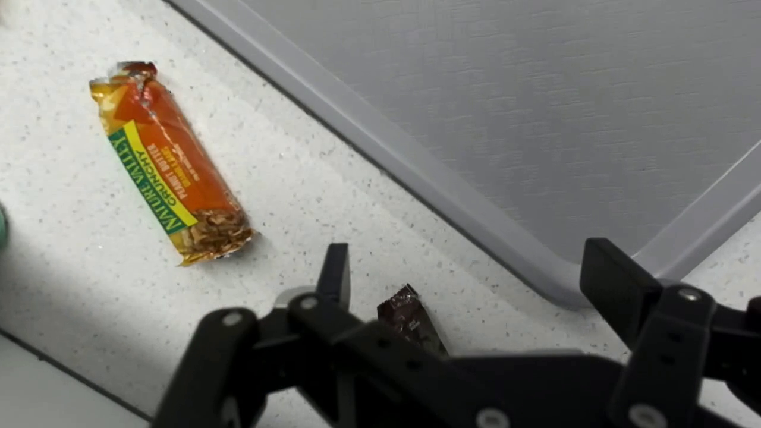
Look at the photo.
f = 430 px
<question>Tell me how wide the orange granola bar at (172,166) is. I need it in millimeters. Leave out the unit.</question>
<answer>44</answer>
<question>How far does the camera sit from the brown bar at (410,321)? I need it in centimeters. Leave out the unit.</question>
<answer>26.3</answer>
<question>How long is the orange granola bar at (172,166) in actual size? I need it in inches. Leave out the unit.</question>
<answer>4.8</answer>
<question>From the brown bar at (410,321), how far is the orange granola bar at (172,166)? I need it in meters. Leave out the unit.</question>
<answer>0.165</answer>
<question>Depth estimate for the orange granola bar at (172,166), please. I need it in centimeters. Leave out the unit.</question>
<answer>24.6</answer>
